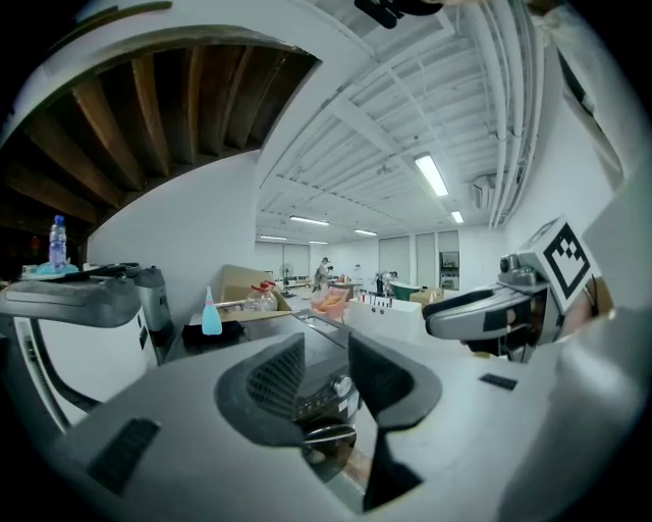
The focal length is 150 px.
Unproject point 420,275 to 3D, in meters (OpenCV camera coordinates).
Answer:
(3.457, 0.637, 5.225)

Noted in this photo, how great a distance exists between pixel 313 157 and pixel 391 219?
3419mm

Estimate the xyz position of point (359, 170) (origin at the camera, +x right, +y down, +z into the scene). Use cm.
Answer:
(50.0, -140.5, 222.9)

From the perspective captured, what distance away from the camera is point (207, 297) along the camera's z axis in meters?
0.518

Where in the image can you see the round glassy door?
(329, 448)

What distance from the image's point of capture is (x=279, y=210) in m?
4.044

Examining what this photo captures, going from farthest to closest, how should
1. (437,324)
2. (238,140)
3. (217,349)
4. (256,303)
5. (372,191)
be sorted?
(372,191) > (238,140) > (256,303) > (217,349) > (437,324)

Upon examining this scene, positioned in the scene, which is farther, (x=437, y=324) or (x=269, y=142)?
(x=269, y=142)

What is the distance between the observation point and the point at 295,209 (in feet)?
13.040

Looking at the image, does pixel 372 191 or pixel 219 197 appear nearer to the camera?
pixel 219 197

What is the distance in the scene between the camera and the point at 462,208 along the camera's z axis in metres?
3.189

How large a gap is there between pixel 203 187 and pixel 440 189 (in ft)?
9.922

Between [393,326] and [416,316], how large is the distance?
1.685ft

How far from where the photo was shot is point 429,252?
5079 millimetres

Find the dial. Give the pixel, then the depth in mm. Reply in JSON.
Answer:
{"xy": [341, 385], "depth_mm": 369}

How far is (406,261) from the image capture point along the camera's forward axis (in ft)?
17.410

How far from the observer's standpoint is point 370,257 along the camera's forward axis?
5775mm

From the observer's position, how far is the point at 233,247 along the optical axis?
4.916 feet

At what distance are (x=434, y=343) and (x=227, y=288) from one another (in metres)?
3.281
